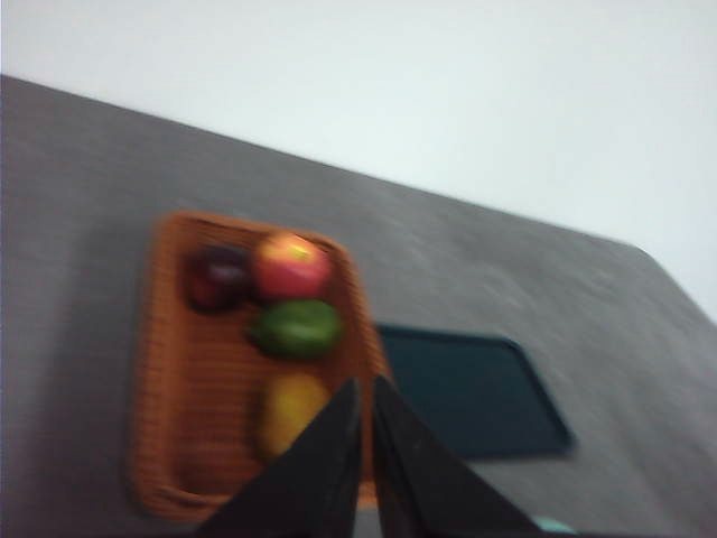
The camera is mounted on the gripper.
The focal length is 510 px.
Between the basket seen at (192, 371) and the flat dark rectangular plate seen at (471, 392), the greater distance from the camera belongs to the flat dark rectangular plate.
Measured across, the green fruit seen at (297, 327) comes to 2.1 in.
The real-world length of the green fruit seen at (297, 327) comes to approximately 3.2 in.
